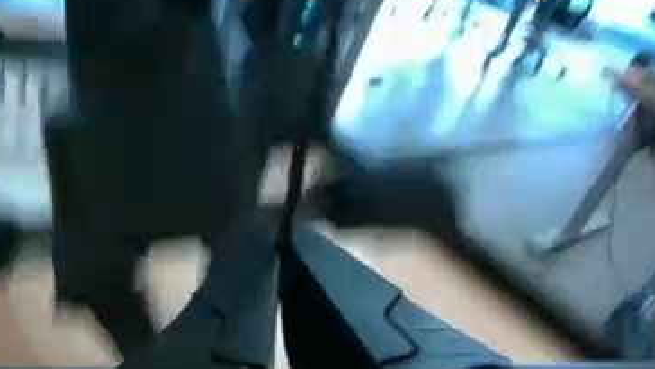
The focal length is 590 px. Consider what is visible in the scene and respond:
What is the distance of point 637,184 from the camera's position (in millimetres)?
2429

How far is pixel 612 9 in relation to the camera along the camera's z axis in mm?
3745

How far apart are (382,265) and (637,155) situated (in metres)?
2.305

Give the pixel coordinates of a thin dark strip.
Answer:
(294, 171)

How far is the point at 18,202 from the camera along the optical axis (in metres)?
0.323

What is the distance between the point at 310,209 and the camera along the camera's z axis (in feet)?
0.617

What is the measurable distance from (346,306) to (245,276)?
0.014 metres

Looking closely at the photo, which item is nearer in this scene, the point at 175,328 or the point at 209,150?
the point at 175,328

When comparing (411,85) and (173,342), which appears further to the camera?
(411,85)

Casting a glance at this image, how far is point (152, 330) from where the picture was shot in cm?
18.4

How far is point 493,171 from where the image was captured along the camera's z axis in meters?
2.943

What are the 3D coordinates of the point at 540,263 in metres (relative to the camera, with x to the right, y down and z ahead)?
(0.782, 0.291, 2.357)

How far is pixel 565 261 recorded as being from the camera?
8.036 ft

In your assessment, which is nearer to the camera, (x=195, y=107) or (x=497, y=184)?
(x=195, y=107)

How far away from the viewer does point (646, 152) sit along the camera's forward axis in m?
2.400

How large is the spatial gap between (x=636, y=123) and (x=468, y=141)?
0.967 meters

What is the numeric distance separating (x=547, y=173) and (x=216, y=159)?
3224 mm

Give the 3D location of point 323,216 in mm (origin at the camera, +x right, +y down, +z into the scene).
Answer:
(-2, 10, 189)
